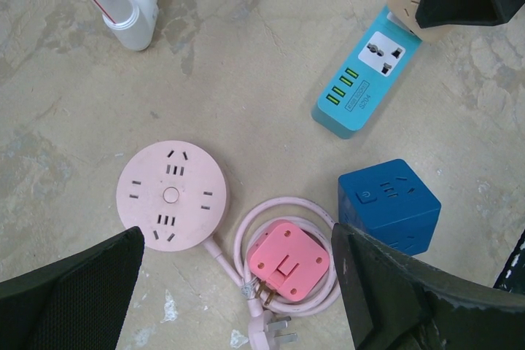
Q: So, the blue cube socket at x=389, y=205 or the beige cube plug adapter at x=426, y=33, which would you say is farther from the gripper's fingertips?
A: the beige cube plug adapter
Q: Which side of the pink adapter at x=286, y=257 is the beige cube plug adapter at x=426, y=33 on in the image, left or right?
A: right
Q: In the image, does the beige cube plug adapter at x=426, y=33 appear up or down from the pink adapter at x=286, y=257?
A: up
